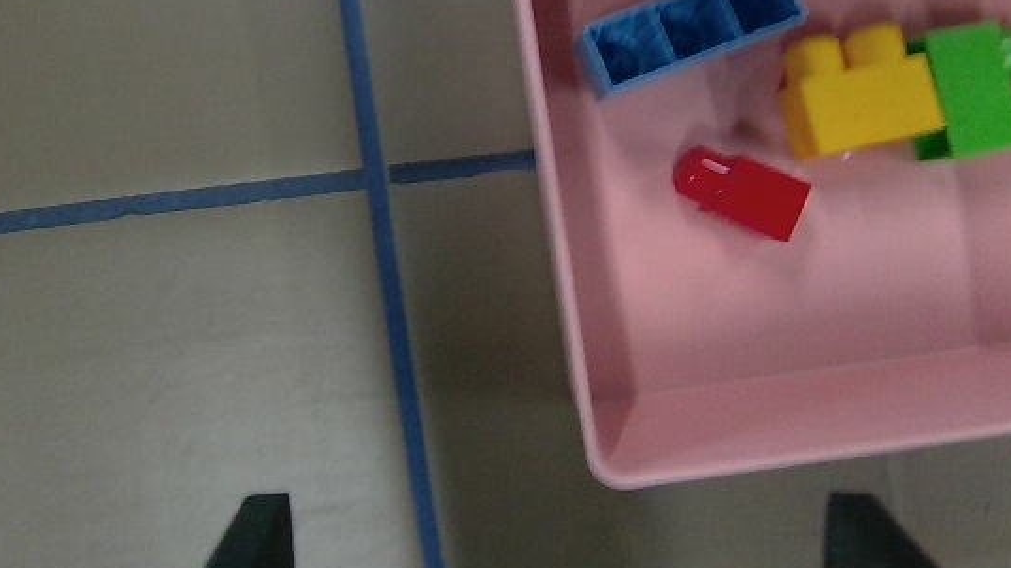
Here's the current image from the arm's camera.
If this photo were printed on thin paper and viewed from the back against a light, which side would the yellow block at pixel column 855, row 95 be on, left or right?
Left
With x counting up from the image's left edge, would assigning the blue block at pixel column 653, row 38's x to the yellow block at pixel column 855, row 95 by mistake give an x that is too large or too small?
Too small
